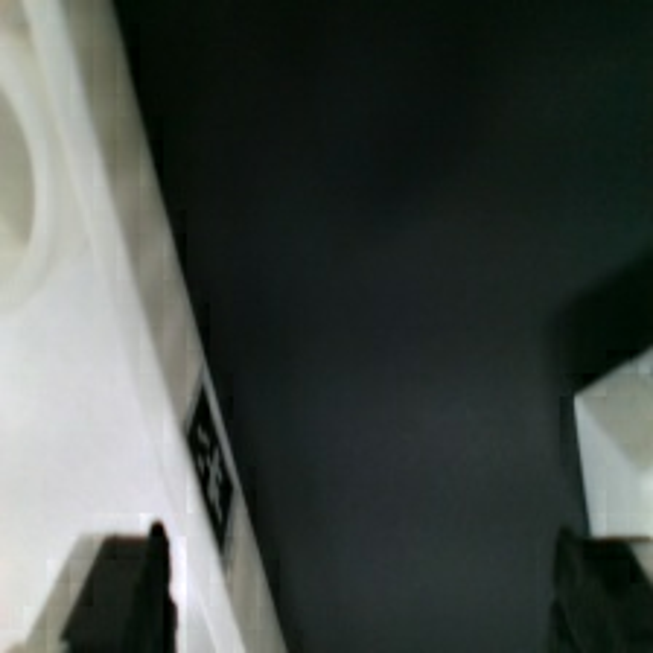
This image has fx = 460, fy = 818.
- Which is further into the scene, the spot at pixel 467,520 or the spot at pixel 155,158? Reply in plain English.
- Looks like the spot at pixel 467,520.
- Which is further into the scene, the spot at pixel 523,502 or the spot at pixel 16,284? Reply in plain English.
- Looks like the spot at pixel 523,502.
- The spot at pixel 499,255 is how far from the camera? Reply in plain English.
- About 13.5 cm from the camera.
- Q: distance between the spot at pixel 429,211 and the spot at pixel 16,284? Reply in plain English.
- roughly 11.3 cm
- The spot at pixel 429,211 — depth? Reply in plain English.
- About 13.1 cm.
